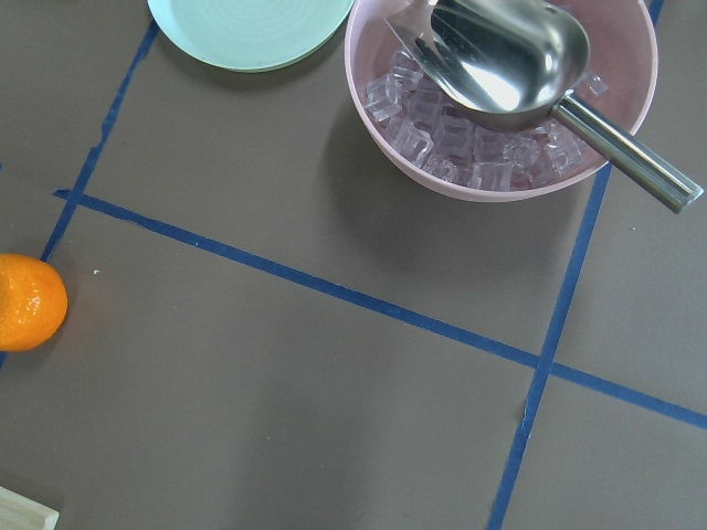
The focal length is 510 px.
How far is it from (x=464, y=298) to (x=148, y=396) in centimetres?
25.8

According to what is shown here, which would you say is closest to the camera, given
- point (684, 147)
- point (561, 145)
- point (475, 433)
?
point (561, 145)

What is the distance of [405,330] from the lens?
15.70 inches

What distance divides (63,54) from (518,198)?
40.7 cm

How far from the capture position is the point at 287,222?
41.6 centimetres

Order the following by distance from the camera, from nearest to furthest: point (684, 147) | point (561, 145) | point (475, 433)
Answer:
point (561, 145), point (475, 433), point (684, 147)

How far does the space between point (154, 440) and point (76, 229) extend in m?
0.183

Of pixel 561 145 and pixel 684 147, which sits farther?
pixel 684 147

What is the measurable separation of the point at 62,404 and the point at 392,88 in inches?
13.92

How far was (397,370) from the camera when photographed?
0.394 meters

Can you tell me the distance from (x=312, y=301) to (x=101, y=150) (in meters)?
0.223

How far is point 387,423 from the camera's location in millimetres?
388

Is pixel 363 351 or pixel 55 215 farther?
pixel 55 215

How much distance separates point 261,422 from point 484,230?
0.231 meters

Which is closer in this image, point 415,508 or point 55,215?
point 415,508

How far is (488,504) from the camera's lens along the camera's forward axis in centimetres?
37.6

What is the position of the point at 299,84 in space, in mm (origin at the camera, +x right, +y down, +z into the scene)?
(-47, -153, 435)

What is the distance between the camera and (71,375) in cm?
40.3

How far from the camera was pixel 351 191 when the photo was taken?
1.372 feet

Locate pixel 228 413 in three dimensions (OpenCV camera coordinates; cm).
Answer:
(-9.8, 11.6, 39.4)

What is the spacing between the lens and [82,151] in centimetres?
43.3

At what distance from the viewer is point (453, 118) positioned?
1.242 feet

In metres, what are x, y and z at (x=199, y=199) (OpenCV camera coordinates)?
(-0.129, -0.053, 0.422)
